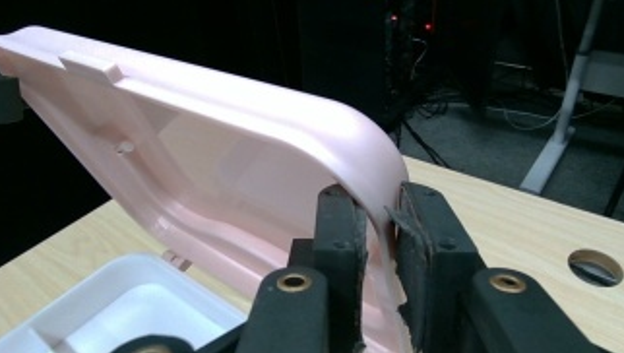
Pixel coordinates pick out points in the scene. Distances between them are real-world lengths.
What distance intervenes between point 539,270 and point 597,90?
1.376 meters

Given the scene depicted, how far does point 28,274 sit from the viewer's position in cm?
48.1

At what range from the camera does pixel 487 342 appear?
0.060m

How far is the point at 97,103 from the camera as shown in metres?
0.215

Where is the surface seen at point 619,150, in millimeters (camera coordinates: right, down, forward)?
(1218, -105, 1586)

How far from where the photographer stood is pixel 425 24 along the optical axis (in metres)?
1.947

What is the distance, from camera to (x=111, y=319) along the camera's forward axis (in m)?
0.409

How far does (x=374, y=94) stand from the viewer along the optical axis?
167.1 centimetres

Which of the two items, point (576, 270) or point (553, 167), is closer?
point (576, 270)

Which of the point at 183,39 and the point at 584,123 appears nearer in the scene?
the point at 183,39

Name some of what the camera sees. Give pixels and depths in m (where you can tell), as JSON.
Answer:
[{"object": "lid", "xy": [221, 161]}, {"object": "tray", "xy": [113, 326], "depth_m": 0.402}]

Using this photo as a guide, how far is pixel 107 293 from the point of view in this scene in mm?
410

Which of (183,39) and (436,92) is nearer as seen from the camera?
(183,39)

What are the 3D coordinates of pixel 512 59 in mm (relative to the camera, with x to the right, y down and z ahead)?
(992, -580, 2032)

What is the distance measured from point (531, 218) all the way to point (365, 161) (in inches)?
17.12

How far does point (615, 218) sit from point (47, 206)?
1706mm

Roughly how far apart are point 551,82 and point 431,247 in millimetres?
2178

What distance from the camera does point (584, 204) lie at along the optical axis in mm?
1369
